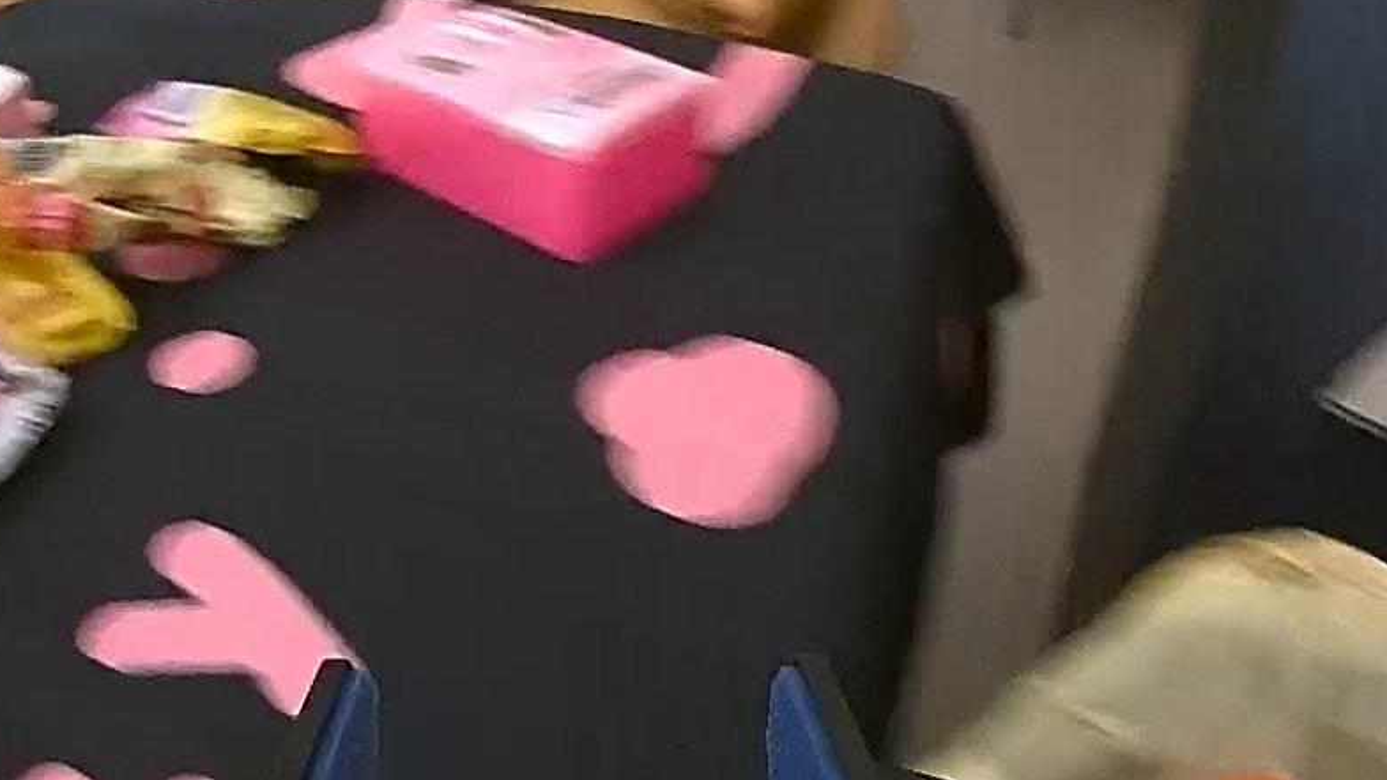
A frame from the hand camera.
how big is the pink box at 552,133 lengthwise It comes to about 129 millimeters.
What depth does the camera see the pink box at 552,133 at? Around 336 millimeters.
